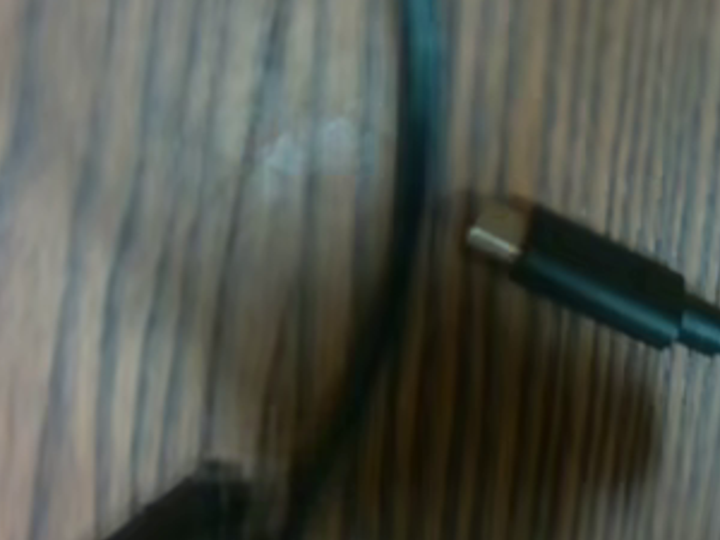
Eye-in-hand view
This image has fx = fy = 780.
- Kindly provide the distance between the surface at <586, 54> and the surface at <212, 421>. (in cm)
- 7.4 cm
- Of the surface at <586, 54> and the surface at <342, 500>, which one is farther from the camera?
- The surface at <342, 500>
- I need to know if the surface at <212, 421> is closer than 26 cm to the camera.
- Yes
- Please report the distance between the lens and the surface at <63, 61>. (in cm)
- 11.2 cm
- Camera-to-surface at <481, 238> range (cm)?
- 10.1 cm
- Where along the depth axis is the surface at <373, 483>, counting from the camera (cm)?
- 11.7 cm
